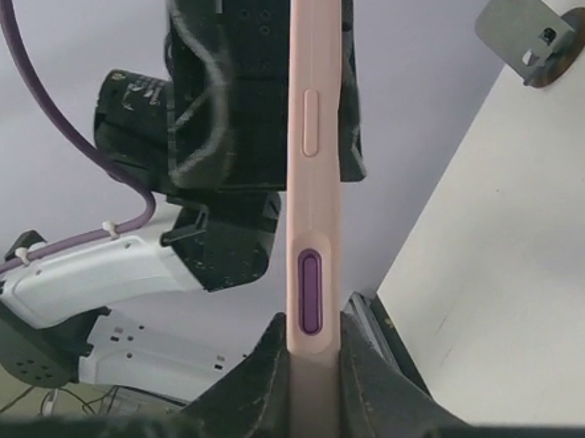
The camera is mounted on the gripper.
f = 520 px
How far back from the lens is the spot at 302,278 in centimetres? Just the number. 11.2
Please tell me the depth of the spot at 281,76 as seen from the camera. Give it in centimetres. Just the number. 23.6
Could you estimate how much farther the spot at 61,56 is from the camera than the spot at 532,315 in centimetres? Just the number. 28.5
